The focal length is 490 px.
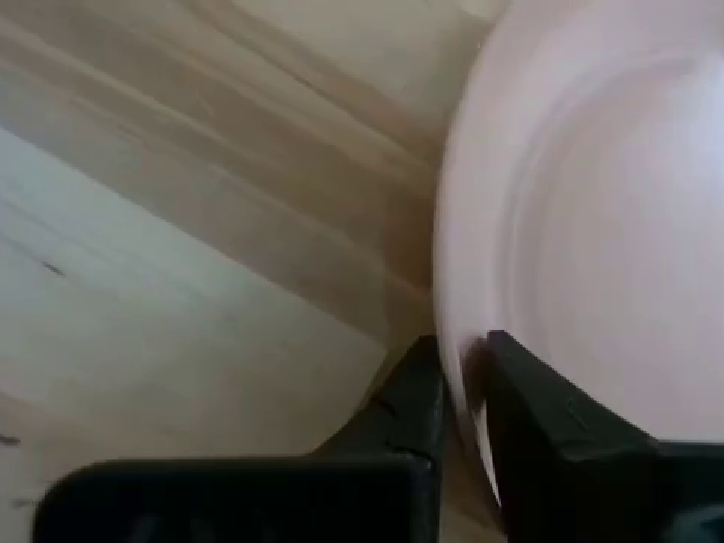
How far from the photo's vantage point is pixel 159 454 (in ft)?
0.347

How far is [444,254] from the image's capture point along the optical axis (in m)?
0.100

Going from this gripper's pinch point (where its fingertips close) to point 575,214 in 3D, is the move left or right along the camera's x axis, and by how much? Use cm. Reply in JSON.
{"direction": "right", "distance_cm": 2.8}

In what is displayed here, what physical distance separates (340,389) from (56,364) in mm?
58

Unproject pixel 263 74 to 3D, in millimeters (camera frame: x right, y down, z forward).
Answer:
(-23, -46, 117)

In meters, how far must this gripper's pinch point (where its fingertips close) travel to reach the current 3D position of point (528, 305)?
0.019

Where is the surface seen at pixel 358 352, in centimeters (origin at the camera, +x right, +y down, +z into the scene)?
(0.0, 1.8, 11.2)

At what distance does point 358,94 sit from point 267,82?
0.021 metres

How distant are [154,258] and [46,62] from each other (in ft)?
0.158

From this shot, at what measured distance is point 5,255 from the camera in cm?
10.7

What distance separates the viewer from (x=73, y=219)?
10.9 cm

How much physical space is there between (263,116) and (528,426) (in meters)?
0.088

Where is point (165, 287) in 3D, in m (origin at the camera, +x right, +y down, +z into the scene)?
(-0.042, 0.003, 0.110)

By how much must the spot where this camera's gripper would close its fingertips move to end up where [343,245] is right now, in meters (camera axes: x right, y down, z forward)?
(-0.027, -0.025, 0.007)

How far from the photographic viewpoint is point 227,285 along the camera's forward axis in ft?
0.364

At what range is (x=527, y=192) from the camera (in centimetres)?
11.1

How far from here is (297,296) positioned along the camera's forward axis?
0.368ft

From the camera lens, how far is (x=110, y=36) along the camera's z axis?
115mm

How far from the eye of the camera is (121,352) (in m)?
0.107

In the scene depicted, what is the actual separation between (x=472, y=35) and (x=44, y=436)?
0.133 metres

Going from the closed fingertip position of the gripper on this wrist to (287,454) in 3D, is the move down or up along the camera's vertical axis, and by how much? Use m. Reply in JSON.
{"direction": "down", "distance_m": 0.021}

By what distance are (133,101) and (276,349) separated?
0.063 metres
